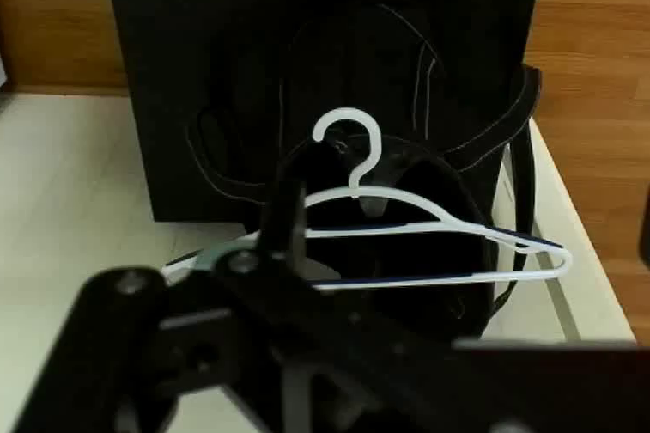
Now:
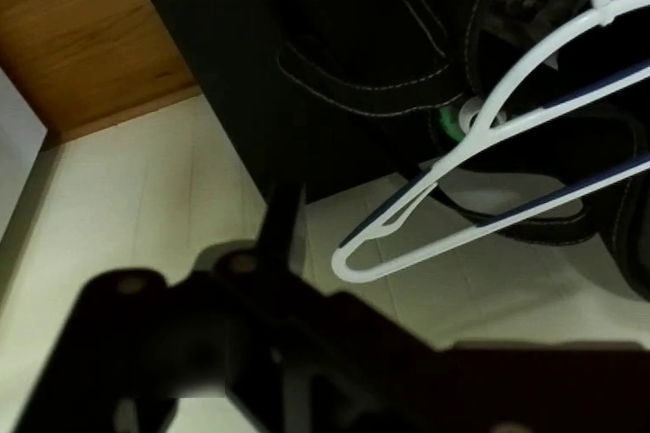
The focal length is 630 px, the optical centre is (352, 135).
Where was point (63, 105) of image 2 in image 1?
[27, 63]
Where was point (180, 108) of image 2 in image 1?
[121, 103]
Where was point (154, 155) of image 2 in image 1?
[85, 133]
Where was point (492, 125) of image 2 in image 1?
hidden
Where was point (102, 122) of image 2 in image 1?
[54, 88]
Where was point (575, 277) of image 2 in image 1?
hidden
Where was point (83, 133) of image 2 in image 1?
[35, 91]
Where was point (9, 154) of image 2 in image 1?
out of view
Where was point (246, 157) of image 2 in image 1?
[149, 171]
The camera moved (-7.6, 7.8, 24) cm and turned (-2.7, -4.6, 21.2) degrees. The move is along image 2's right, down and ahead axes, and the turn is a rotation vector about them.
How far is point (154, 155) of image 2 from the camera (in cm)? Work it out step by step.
Match in image 1: (85, 133)
Lens distortion: small
With the camera's turn undone = (85, 133) rotated by (2.7, 4.6, -21.2) degrees = (154, 189)
Shift in y = 189 − 155 = 34 px
Pixels from centre = 189 − 135 = 54 px
Depth = (focal length × move down − pixels from centre × move ahead) ÷ shift = (630 × 7.8 − 54 × 24) ÷ 34 = (4914 − 1296) ÷ 34 = 3618 ÷ 34 = 106.4 cm
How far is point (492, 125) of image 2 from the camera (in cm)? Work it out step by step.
Match in image 1: hidden, so can't triangulate
Estimated depth ≈ 38.9 cm
